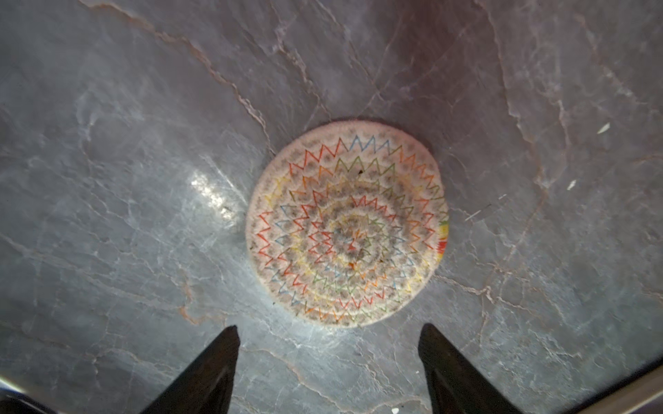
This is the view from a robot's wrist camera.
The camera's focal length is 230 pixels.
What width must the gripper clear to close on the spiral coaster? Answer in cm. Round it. 10
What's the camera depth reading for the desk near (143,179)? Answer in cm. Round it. 11
